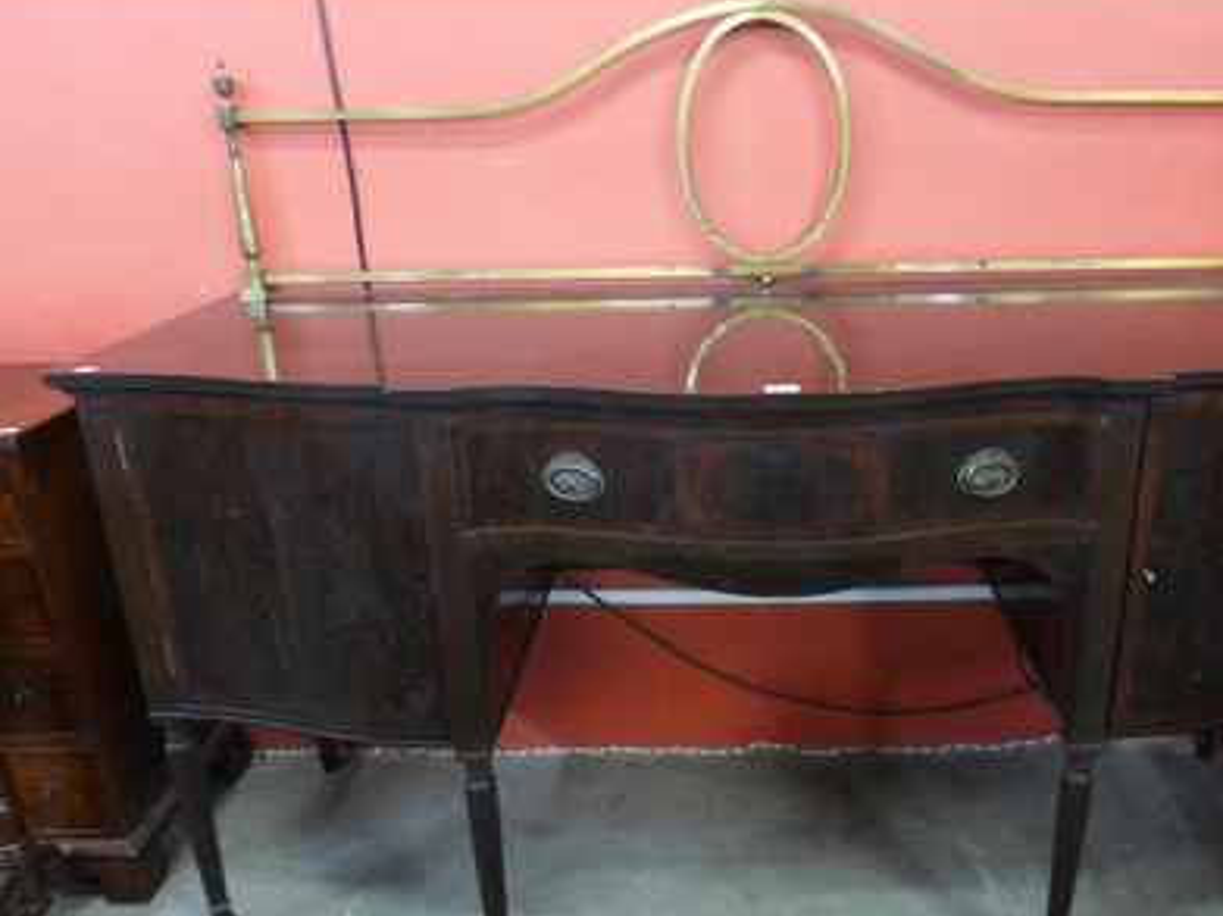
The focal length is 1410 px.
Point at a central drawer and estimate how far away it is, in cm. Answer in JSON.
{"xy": [780, 473], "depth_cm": 164.4}
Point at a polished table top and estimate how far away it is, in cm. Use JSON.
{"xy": [777, 336], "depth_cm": 189.0}
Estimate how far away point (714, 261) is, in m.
2.171
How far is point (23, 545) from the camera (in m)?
1.904
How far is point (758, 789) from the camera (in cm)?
235.9
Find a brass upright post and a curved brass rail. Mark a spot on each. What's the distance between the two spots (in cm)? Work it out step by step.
Brass upright post: at (242, 198), depth ≈ 209.6 cm
Curved brass rail: at (758, 261), depth ≈ 213.6 cm
Difference in the image plane ≈ 77.1 cm
Depth difference = 213.6 − 209.6 = 4.0 cm
Straight-line distance = √(difference in the image plane² + depth difference²) = √(77.1² + 4.0²) = 77.2 cm
